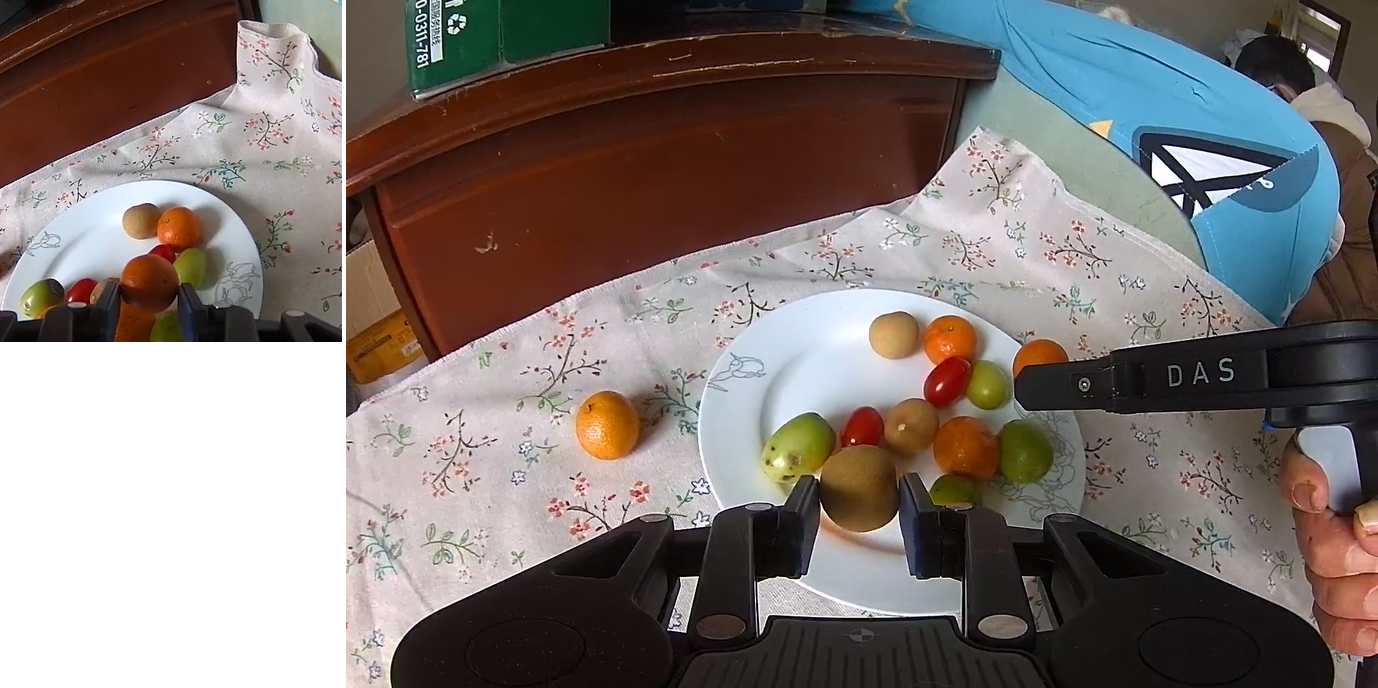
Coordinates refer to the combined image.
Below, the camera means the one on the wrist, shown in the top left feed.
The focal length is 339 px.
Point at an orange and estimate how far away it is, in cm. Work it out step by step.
Pixel: (150, 283)
Edge pixels: (140, 309), (158, 255)
Apparent size = √((158 − 140)² + (309 − 255)²) = 57 px
Actual size ≈ 2.4 cm
Depth = focal length × actual size ÷ apparent size = 339 × 2.4 ÷ 57 = 14.3 cm
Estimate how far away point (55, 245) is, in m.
0.290
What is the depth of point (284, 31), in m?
0.248
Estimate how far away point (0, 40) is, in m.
0.253
